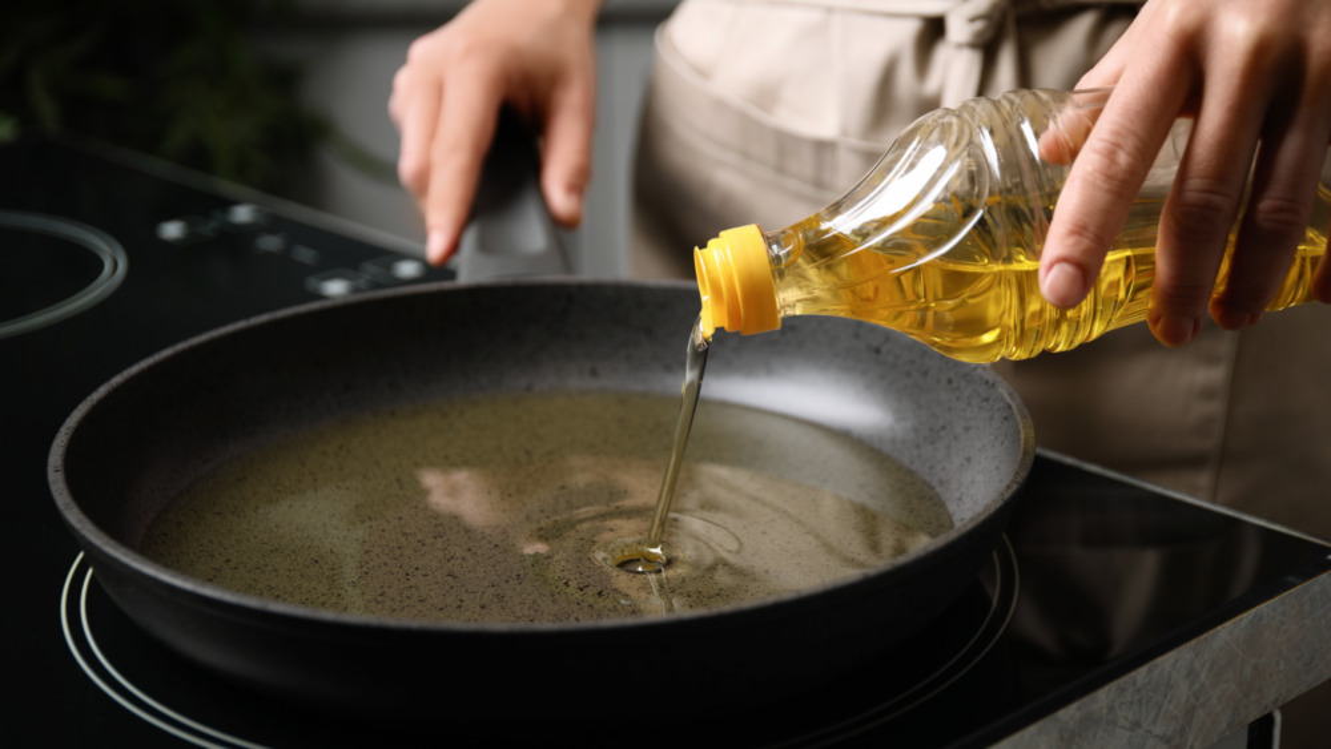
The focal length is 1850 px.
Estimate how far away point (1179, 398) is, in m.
0.693
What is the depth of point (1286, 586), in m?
0.503
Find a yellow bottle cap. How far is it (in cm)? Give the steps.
Position in the image: (736, 282)
Edge pixels: (730, 229), (743, 333)
Size in the image = √((743 − 730)² + (333 − 229)²) = 105 px
Physical size ≈ 2.8 cm
Distance from the camera = focal length × physical size ÷ size in the image = 1850 × 2.8 ÷ 105 = 49.3 cm
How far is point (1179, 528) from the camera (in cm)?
54.4
